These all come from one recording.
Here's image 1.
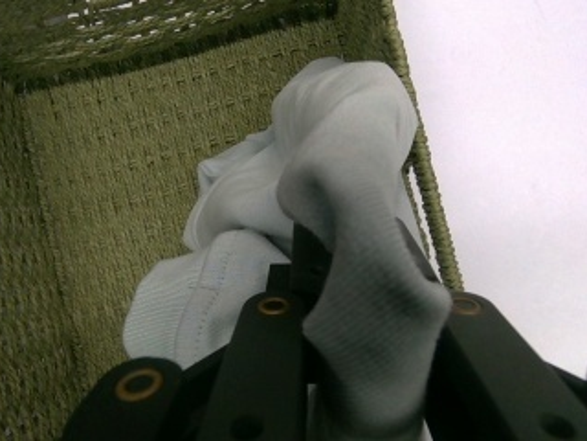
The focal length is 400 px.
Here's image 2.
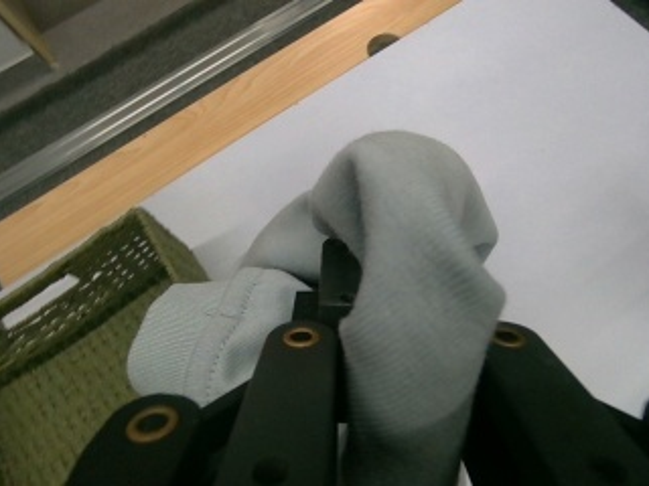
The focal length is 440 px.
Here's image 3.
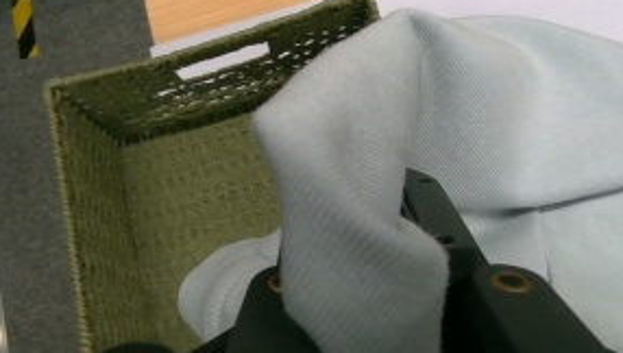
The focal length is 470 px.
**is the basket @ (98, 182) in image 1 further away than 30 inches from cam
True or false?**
false

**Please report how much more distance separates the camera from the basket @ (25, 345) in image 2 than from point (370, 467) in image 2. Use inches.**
13.6 inches

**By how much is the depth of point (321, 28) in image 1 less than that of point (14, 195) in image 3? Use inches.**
33.6 inches

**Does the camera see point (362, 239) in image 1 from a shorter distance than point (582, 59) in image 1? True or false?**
true

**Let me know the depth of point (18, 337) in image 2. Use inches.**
16.1 inches

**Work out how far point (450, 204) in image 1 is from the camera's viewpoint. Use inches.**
12.0 inches

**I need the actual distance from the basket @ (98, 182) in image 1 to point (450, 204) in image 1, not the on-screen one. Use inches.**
10.6 inches

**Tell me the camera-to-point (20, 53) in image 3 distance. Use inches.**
48.8 inches

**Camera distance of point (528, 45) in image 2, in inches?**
20.7 inches

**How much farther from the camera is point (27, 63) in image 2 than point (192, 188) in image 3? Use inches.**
34.0 inches

